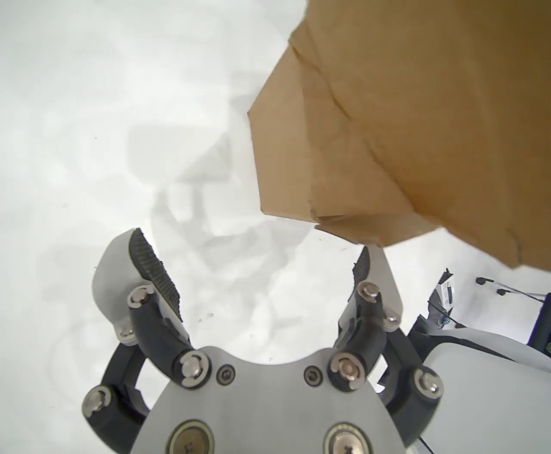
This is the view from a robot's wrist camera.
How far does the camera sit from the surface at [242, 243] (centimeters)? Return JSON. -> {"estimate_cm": 17.5}
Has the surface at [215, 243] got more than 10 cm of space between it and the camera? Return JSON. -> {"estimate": true}
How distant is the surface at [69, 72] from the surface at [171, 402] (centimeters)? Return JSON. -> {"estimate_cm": 19.5}
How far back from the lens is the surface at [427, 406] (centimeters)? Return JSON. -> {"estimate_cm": 5.9}
